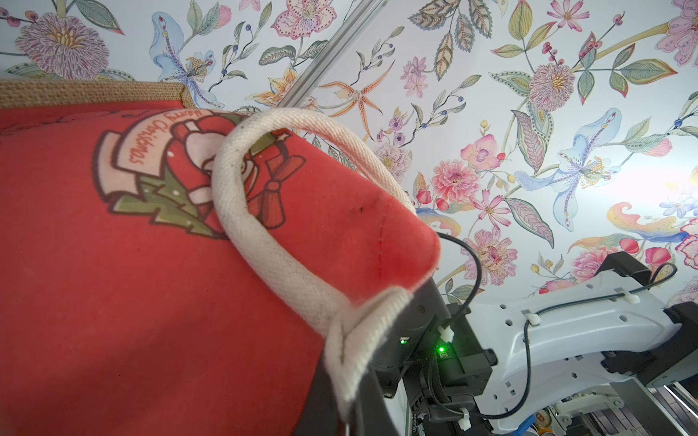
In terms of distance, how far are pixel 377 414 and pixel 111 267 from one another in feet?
0.33

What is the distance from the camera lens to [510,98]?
60.8cm

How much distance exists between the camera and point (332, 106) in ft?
2.43

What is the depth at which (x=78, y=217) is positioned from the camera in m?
0.09

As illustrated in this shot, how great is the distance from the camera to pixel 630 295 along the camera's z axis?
241 mm

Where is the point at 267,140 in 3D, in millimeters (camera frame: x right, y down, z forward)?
(-48, -41, 149)

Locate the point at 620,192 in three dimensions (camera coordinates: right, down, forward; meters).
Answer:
(0.650, -0.045, 0.576)

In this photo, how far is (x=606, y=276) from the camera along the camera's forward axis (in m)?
0.26

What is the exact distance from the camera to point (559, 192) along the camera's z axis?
2.007 ft

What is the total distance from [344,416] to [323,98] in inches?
30.66

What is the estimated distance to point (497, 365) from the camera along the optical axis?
0.22m

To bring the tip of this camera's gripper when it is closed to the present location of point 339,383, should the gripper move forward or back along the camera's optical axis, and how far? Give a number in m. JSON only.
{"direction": "back", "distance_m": 0.025}

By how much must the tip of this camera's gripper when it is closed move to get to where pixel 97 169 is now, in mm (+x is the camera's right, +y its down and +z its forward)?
(-103, -67, 6)

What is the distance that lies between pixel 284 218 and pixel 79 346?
81 millimetres

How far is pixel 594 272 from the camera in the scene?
0.62 meters

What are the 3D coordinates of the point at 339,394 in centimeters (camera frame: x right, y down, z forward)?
(-0.2, 4.7, 6.8)

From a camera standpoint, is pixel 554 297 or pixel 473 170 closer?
pixel 554 297

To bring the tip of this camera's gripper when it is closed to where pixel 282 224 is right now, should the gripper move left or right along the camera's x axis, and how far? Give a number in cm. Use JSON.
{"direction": "left", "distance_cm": 3.2}

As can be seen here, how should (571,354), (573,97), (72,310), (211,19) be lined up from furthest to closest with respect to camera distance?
(573,97) > (211,19) > (571,354) > (72,310)

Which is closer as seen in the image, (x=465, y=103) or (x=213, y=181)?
(x=213, y=181)

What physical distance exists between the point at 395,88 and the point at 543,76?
349mm

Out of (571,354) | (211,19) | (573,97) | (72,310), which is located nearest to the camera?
(72,310)

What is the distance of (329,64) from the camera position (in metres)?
0.71

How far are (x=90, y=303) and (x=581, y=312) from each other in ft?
1.18

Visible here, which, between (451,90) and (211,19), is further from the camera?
(451,90)

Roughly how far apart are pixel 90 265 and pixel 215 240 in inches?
1.57

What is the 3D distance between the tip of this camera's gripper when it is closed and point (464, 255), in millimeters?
700
